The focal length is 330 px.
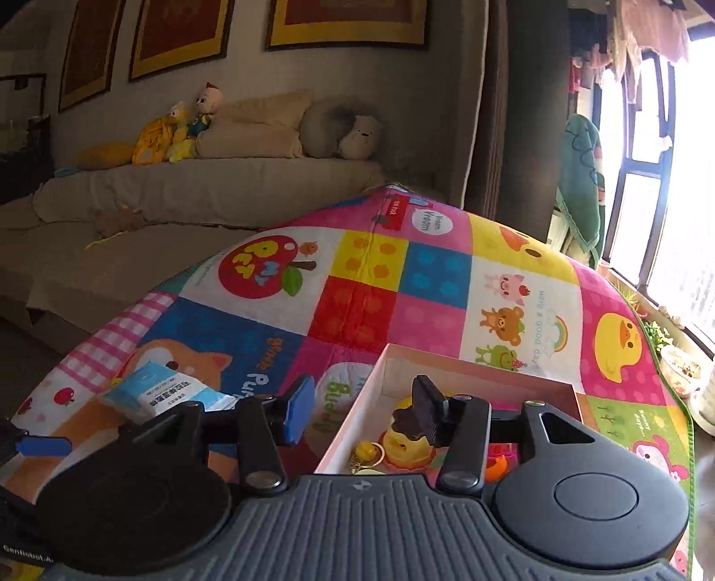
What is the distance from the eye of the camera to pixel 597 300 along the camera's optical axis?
0.463 m

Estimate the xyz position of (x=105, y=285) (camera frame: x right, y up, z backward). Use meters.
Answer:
(-0.719, 0.047, -0.730)

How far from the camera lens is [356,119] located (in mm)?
1145

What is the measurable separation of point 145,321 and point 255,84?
1297 millimetres

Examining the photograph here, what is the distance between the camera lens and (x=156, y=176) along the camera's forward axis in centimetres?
120.8

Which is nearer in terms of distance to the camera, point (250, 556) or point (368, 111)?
point (250, 556)

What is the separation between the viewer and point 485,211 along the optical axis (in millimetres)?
781

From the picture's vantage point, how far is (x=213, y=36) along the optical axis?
3.608 ft

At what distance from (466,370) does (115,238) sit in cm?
138.3

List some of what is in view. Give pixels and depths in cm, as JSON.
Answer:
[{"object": "mat", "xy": [447, 277], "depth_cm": 47.4}, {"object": "small yellow keychain", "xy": [368, 452], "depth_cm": 26.4}, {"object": "beige sofa", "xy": [201, 196], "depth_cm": 119.7}]

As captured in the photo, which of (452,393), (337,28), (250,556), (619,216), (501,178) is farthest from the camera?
(619,216)

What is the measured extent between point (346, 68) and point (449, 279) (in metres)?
1.154

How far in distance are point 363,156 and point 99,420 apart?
3.836ft

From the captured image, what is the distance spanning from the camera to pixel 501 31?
58.2 cm

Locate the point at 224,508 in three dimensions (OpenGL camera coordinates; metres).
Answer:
(-0.024, -0.035, -0.046)

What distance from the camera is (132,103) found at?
50.38 inches

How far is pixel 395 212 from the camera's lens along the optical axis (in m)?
0.558

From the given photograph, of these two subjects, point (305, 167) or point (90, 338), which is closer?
point (90, 338)
